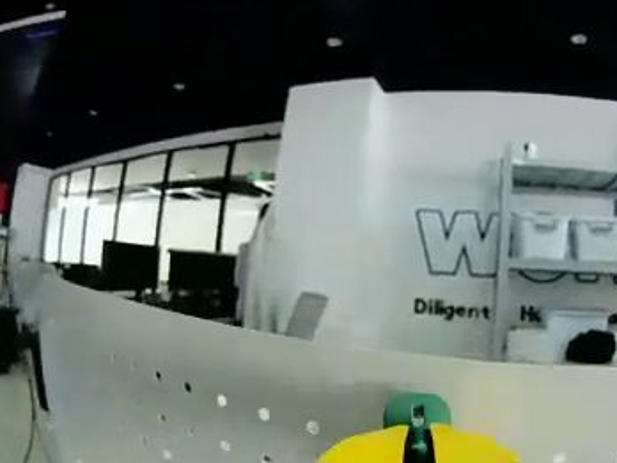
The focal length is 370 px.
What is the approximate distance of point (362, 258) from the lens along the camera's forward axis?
2.619 metres

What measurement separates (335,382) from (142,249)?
3.064m

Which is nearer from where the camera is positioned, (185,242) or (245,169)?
(245,169)

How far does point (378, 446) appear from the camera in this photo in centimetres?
8.7

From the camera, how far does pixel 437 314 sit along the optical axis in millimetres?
2435

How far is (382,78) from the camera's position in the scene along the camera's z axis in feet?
8.895

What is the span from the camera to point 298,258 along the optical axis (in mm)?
2730

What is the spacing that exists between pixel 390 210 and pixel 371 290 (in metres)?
0.600

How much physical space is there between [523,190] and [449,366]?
99.86 inches

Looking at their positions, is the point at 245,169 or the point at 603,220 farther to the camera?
the point at 245,169

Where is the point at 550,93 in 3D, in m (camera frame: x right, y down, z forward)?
(1.728, -1.090, 2.244)

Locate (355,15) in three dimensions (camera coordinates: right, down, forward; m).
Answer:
(0.207, -1.361, 2.082)

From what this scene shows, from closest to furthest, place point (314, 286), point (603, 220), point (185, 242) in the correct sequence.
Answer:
point (603, 220)
point (314, 286)
point (185, 242)

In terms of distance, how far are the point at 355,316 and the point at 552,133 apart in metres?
1.928

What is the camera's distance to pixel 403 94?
2.786 meters

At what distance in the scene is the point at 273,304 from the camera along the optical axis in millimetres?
2748

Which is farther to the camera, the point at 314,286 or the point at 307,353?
the point at 314,286

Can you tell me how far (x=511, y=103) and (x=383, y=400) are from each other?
9.297 feet

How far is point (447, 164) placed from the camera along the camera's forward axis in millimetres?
2539

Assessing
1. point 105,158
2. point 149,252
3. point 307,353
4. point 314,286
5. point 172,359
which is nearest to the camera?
point 307,353

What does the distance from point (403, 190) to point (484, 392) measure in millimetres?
2654

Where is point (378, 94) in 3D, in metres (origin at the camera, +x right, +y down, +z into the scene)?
(0.500, -1.071, 2.768)

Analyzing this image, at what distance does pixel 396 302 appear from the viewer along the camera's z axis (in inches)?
101.73
